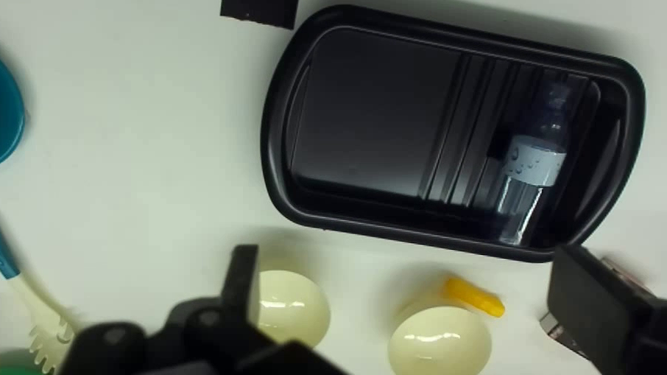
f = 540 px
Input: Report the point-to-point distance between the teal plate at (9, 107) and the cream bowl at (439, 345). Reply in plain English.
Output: I get 36.5 cm.
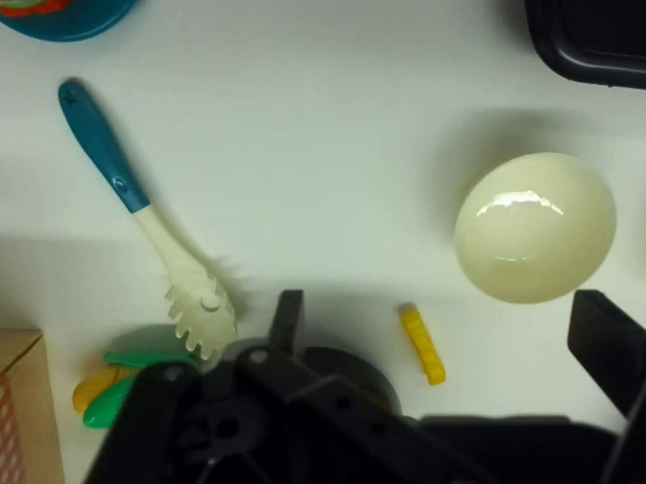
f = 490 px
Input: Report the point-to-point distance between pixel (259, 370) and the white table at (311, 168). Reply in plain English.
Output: I get 17.7 cm.
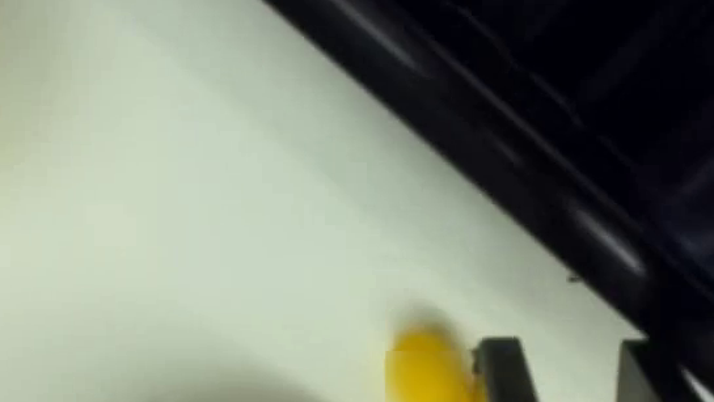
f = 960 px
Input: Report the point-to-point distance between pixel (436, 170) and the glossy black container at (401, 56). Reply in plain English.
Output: I get 4.2 cm.
